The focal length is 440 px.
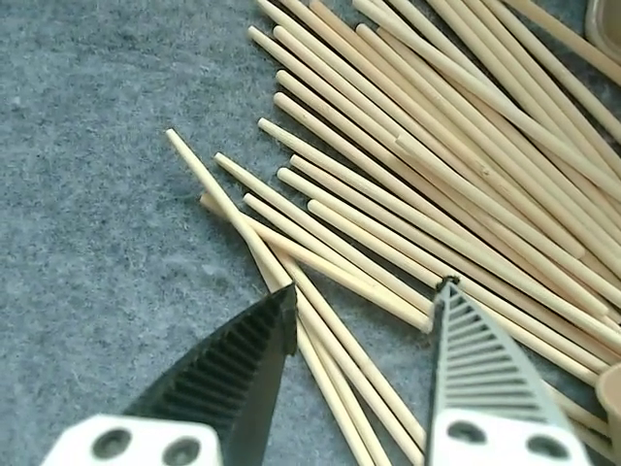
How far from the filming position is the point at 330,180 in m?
0.190

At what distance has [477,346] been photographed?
99 mm

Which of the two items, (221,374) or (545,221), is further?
(545,221)

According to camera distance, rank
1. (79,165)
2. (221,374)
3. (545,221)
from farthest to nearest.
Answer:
(79,165) → (545,221) → (221,374)

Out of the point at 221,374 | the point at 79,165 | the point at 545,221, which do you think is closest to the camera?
the point at 221,374

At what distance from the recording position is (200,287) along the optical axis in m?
0.191

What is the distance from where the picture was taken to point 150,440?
0.074 m

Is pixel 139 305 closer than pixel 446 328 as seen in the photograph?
No

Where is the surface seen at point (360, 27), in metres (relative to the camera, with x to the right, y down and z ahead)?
(0.022, -0.091, 0.194)

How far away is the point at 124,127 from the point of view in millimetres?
200

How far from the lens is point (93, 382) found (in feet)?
0.623

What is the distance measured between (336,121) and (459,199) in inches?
2.45

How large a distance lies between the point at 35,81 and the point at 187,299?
0.410ft

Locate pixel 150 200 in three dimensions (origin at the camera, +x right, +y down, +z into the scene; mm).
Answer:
(-71, -15, 196)

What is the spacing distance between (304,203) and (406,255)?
0.049 m

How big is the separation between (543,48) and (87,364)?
0.240m

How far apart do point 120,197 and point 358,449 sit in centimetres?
14.8

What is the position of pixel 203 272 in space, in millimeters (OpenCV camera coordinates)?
(-47, 17, 192)

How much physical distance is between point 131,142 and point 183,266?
0.062m

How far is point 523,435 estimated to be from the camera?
0.072 meters

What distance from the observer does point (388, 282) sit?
185 millimetres

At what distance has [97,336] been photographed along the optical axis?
19.2cm
